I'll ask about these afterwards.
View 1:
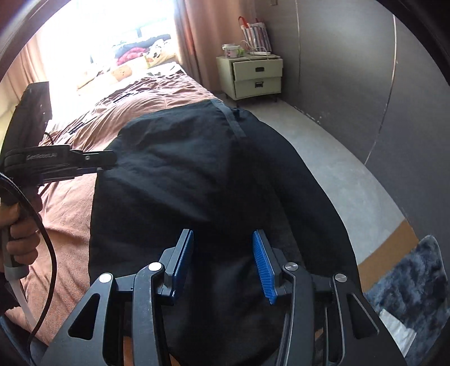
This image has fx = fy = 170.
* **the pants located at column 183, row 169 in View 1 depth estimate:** 6.8 inches.
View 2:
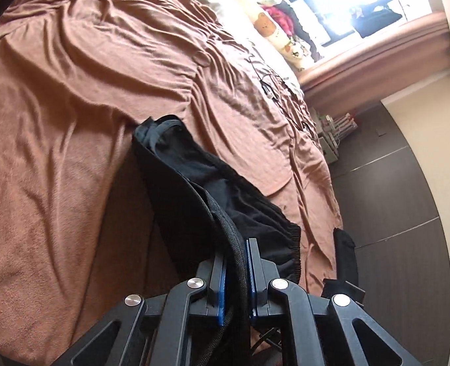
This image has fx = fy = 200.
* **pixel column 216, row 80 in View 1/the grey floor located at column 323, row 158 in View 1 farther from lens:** Pixel column 216, row 80 in View 1.
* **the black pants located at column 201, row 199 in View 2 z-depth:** 5.0 inches.
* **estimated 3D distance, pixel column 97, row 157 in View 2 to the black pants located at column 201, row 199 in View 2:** 6.1 inches.
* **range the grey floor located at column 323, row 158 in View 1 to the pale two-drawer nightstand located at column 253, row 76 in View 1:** 35.9 inches.
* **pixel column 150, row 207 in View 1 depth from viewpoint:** 5.9 inches.
